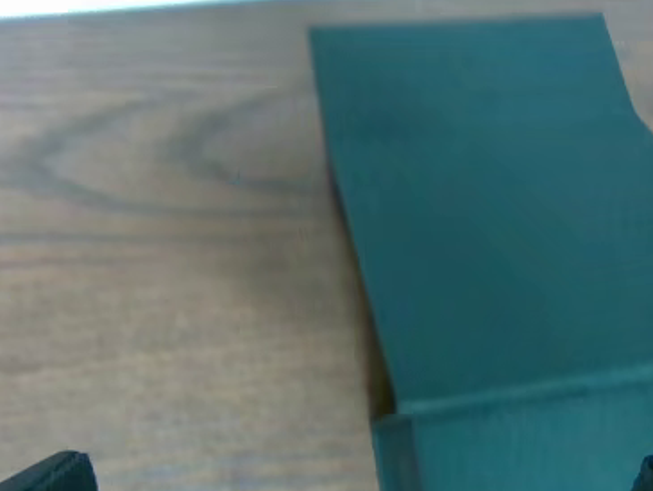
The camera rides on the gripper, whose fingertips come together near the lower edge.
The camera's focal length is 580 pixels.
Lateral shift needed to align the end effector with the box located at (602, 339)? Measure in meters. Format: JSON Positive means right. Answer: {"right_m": 0.106}
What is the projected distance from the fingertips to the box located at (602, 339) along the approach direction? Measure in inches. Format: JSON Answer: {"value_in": 5.6}
